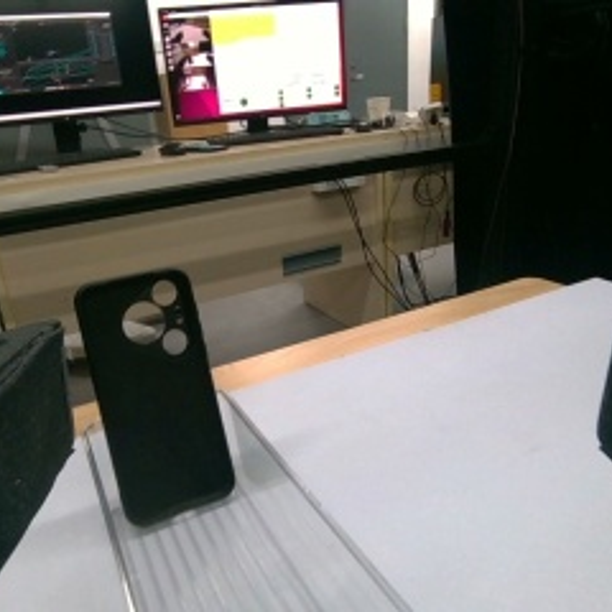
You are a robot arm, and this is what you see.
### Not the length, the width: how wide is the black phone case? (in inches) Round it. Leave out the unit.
3

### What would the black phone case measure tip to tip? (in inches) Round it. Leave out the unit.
6

